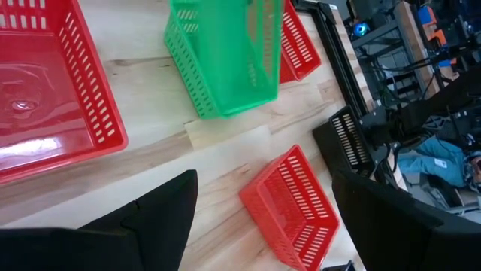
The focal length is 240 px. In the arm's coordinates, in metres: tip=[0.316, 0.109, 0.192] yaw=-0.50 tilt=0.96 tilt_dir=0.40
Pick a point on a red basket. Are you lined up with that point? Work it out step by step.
Red basket: pixel (282, 196)
Spot straight below the gripper: (127, 206)
Offset right in the image: about 0.235 m
Offset up in the image: about 0.026 m
Image right, in the arm's axes = (cos(yaw), sin(yaw)) = (cos(-0.50), sin(-0.50)) = (0.878, -0.479)
Image up, in the arm's axes = (-sin(yaw), cos(yaw)) = (0.479, 0.878)
Move = offset right * image right + offset up * image up = 0.235 * (0.878, -0.479) + 0.026 * (0.479, 0.878) = (0.219, -0.090) m
Goal = tip + move = (0.316, 0.109) + (0.219, -0.090) = (0.535, 0.019) m
Length of the move = sqrt(0.219^2 + (-0.090)^2) = 0.237 m
Lined up (within 0.02 m)? 0.237 >= 0.02, so no
